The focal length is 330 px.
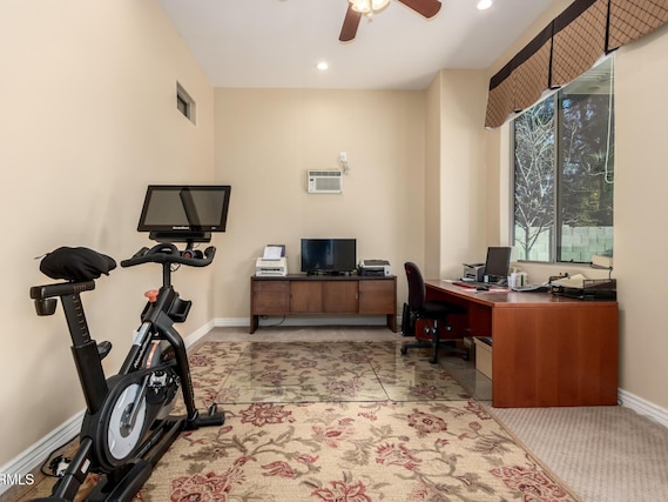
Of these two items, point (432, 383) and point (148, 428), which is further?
point (432, 383)

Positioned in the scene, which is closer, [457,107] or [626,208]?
[626,208]

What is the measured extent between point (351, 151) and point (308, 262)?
167 cm

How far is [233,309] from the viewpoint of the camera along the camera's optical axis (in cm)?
456

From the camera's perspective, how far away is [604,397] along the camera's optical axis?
231 centimetres

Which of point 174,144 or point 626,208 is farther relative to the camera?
point 174,144

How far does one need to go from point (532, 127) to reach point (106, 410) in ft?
13.8

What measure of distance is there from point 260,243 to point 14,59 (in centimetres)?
323

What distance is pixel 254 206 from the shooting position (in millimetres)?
4571

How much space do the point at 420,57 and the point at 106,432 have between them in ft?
14.2

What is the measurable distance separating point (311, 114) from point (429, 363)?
351 centimetres

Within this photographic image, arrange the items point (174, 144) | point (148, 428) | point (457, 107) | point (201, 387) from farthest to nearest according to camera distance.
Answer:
point (457, 107) → point (174, 144) → point (201, 387) → point (148, 428)

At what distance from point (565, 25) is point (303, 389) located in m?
3.62

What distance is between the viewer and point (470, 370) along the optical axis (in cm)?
304

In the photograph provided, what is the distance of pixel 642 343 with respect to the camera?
86.6 inches

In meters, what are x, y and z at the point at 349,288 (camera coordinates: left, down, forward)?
(-0.19, 0.48, 4.24)

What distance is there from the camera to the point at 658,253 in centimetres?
211

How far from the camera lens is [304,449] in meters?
1.78

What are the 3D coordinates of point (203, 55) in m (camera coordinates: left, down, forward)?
(1.52, -2.26, 3.78)

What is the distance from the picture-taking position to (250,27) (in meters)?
3.28

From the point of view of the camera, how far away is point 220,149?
454 centimetres

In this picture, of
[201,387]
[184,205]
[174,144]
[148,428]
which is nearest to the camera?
[148,428]

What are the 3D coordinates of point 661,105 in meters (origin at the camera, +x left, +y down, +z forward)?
(-2.02, -0.90, 2.09)
